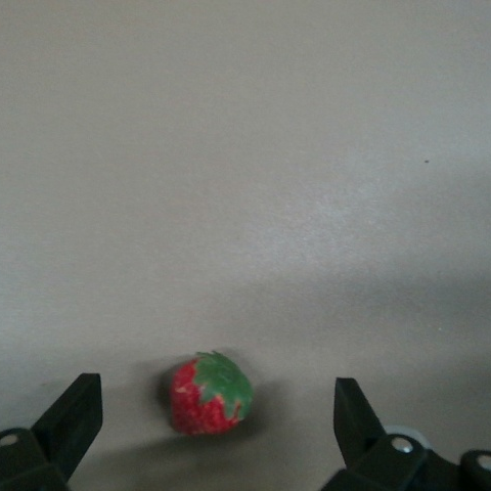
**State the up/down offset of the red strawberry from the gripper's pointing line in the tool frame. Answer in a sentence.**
In gripper coordinates, the vertical delta from the gripper's pointing axis to the red strawberry is 9 millimeters up.

